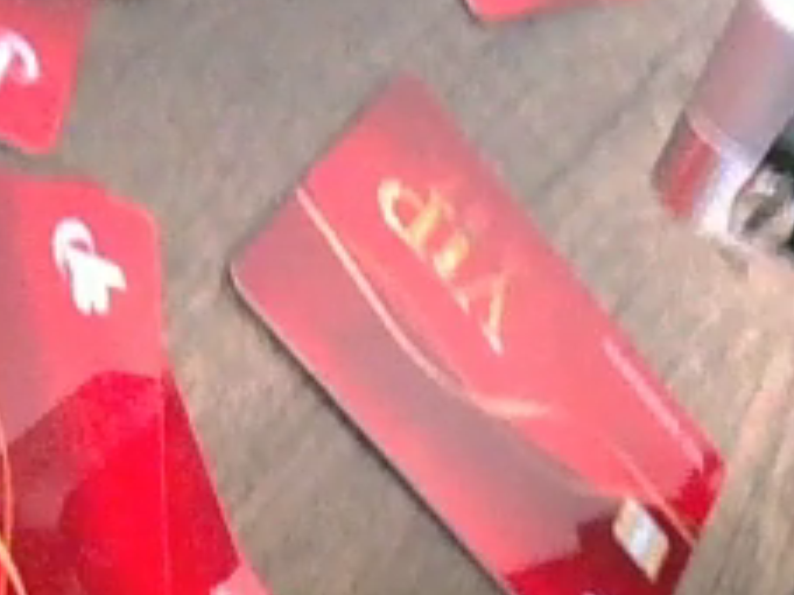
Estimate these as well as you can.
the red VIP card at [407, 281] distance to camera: 8 in
